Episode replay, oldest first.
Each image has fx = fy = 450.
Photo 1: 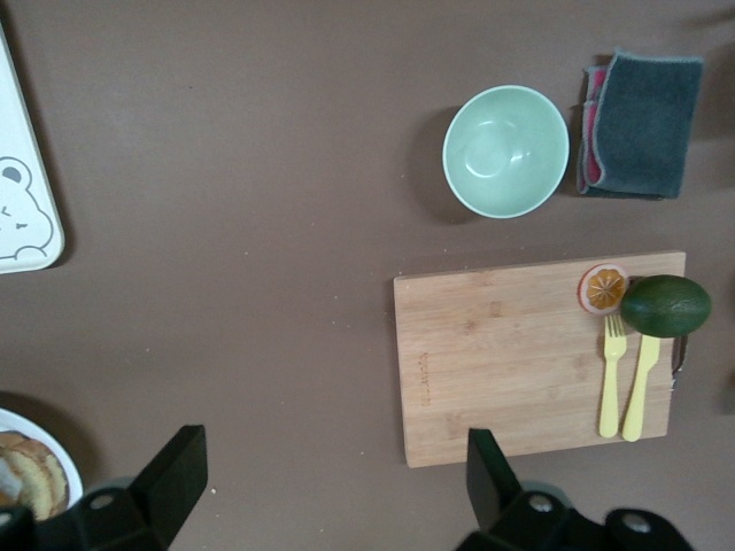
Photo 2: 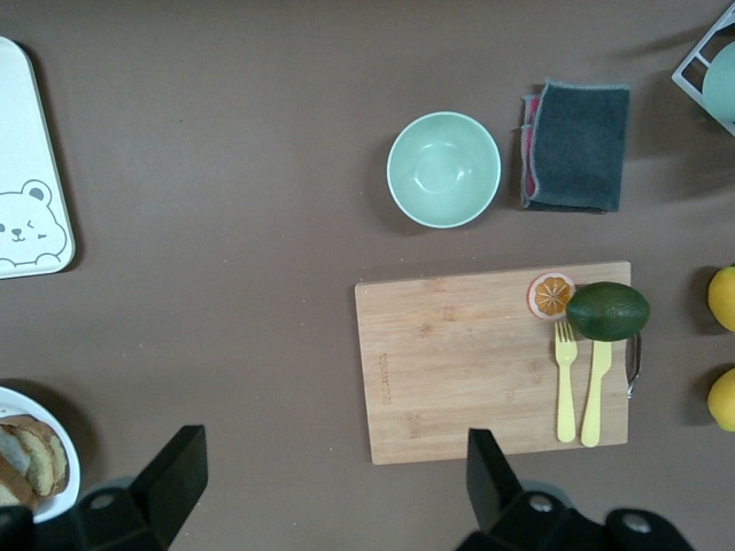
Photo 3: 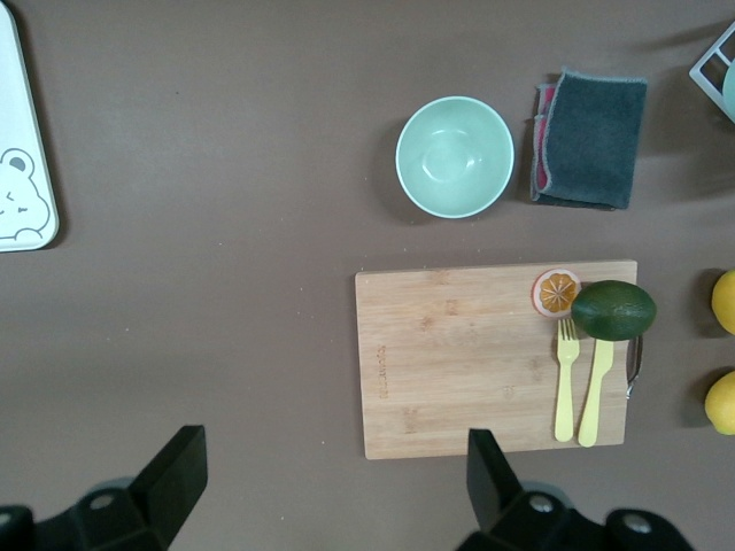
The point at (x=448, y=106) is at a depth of 448 mm.
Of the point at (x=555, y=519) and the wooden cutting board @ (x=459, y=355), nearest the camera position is the point at (x=555, y=519).
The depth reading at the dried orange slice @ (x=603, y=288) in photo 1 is 489 mm.
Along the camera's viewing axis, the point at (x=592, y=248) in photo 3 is 521 mm out.
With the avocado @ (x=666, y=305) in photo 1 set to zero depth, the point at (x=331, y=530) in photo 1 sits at 128 mm.
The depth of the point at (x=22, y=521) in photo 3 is 104 mm.
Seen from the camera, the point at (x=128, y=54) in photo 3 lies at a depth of 473 mm.
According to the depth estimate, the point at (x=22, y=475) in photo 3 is 568 mm from the camera.
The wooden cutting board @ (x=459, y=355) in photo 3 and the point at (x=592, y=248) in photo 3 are 200 mm apart.
